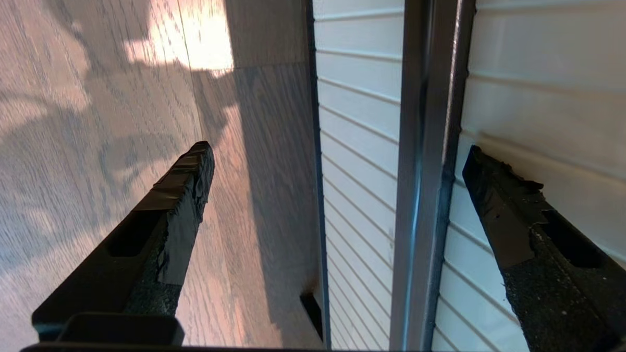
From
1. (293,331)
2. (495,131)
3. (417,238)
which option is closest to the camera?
(495,131)

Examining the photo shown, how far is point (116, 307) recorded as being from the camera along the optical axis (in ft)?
0.203

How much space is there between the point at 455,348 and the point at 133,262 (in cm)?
15.6

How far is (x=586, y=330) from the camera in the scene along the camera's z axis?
6.8 centimetres

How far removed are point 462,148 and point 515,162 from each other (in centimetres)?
2.5

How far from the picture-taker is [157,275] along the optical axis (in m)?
0.078

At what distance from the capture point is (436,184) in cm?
14.3

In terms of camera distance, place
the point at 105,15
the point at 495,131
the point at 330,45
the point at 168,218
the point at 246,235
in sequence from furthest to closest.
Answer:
the point at 246,235 → the point at 105,15 → the point at 330,45 → the point at 495,131 → the point at 168,218

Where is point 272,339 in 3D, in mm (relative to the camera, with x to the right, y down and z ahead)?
(-62, 248, 507)

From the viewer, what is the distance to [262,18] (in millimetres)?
336

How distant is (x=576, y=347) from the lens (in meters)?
0.070

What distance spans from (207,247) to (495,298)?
13.43 inches

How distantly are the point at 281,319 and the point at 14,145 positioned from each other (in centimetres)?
38.3

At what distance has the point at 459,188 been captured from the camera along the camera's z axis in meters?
0.140

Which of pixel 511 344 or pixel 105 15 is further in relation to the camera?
pixel 105 15

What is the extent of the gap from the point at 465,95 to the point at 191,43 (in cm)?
27.8

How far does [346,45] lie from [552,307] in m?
0.172

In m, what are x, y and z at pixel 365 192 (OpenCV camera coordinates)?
(0.034, 0.011, 0.218)

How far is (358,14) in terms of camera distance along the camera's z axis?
0.184 m

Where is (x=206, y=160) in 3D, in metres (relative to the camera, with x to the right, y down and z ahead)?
(-0.040, -0.006, 0.127)

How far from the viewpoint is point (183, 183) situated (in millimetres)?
105

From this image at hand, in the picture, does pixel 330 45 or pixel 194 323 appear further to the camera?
pixel 194 323
